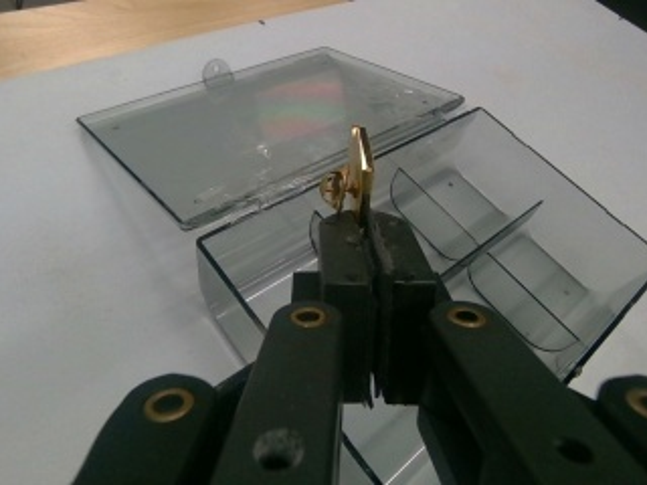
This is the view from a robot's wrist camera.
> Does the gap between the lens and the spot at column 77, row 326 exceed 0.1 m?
Yep.
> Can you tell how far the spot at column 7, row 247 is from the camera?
0.193 m.
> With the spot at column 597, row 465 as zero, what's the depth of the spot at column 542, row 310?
0.166 m.
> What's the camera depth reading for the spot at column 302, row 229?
0.213 m.
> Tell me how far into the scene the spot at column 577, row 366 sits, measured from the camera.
0.168 m.
